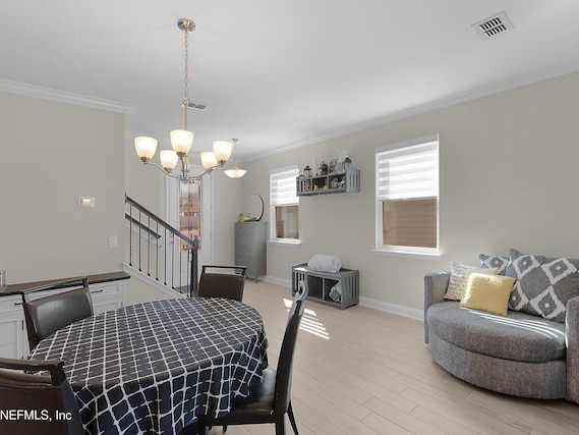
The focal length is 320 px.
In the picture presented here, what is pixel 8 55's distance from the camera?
8.60 ft

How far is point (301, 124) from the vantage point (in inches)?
186

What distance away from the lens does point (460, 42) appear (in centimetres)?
254

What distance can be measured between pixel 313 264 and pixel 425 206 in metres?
1.88

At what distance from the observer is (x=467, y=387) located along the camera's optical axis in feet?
8.45

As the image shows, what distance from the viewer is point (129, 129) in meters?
4.88

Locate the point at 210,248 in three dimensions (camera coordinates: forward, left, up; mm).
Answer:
(6858, 1701, -652)

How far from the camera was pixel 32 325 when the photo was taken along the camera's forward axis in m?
1.88

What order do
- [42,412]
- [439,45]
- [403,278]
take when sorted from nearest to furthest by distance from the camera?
1. [42,412]
2. [439,45]
3. [403,278]

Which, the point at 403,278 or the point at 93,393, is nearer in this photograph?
the point at 93,393

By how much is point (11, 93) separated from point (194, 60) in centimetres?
197

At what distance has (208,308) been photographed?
2.24 m

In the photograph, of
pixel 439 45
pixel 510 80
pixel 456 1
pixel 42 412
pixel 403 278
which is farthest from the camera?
pixel 403 278

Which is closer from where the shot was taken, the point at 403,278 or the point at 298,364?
the point at 298,364

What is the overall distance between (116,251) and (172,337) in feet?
8.35

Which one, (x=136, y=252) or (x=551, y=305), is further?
(x=136, y=252)

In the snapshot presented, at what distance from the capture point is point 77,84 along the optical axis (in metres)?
3.18

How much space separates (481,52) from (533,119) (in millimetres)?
1074

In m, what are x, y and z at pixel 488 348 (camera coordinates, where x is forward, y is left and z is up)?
(2.47, -1.51, -1.00)

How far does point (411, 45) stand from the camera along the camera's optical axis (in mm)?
2573

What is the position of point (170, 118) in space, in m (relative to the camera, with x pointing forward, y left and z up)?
(4.38, 1.63, 1.35)

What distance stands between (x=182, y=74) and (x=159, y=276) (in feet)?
11.6

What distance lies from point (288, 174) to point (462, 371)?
4.38 metres
